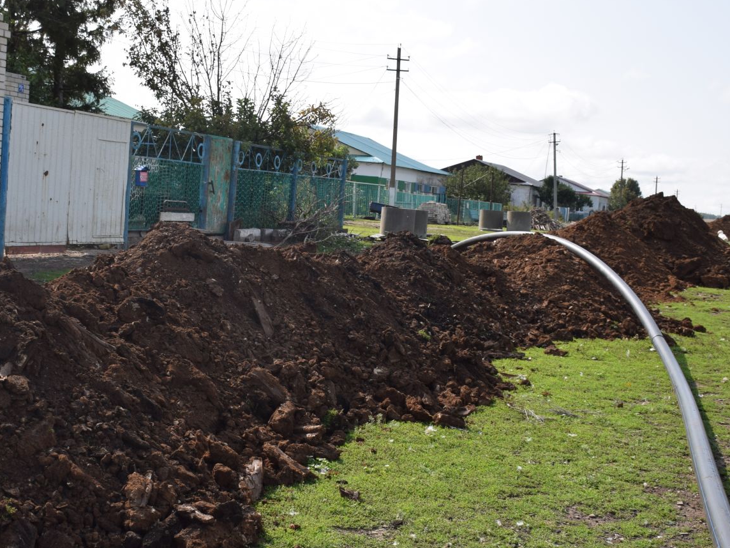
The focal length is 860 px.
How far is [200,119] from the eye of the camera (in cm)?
2162

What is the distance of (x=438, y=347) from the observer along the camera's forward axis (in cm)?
831

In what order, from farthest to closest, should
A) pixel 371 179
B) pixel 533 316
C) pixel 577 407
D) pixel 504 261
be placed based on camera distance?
pixel 371 179
pixel 504 261
pixel 533 316
pixel 577 407

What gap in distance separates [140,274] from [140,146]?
10.1 meters

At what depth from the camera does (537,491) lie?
5.16 metres

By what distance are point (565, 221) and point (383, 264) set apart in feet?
162

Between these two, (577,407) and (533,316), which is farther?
(533,316)

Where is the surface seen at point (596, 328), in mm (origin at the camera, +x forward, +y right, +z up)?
(11179, 2933, -700)

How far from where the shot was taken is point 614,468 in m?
5.70

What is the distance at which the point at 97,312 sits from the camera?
5.88 meters

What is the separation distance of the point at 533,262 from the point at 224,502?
10630mm

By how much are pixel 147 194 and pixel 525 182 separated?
216ft

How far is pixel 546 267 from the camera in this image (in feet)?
44.5

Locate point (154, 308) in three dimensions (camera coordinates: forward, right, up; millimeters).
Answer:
(6112, -1528, -252)

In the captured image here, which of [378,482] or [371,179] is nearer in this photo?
[378,482]

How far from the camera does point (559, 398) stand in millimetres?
7607

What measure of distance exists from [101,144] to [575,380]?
374 inches

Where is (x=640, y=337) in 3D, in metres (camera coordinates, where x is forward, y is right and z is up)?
(11.04, 3.44, -0.80)

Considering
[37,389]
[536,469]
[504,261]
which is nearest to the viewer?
[37,389]

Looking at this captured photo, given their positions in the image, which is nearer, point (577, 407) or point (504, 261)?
point (577, 407)

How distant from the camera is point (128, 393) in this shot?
490 cm

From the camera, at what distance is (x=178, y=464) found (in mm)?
4472

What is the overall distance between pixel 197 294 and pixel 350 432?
1735mm
